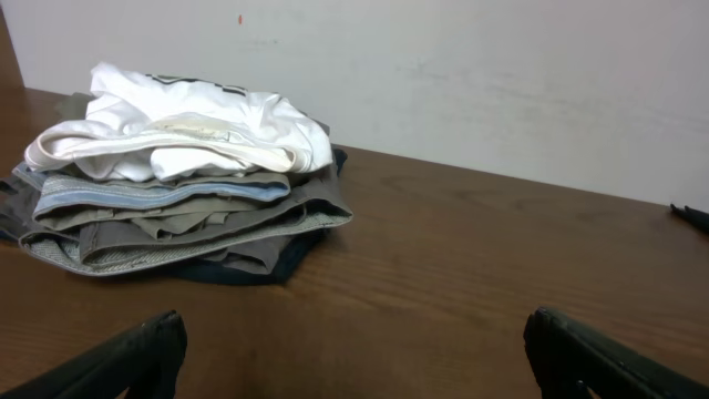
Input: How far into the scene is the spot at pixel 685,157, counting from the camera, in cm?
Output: The spot at pixel 685,157 is at a depth of 61 centimetres.
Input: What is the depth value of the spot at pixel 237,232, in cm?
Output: The range from the camera to the spot at pixel 237,232 is 29 centimetres.
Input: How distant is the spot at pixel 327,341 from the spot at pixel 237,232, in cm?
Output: Taking depth into account, the spot at pixel 237,232 and the spot at pixel 327,341 are 11 centimetres apart.
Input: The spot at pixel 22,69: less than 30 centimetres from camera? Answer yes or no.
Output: no
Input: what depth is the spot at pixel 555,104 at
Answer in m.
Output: From the lens, the spot at pixel 555,104 is about 0.57 metres away.
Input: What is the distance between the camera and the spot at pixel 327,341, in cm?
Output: Looking through the camera, the spot at pixel 327,341 is about 28 centimetres away.
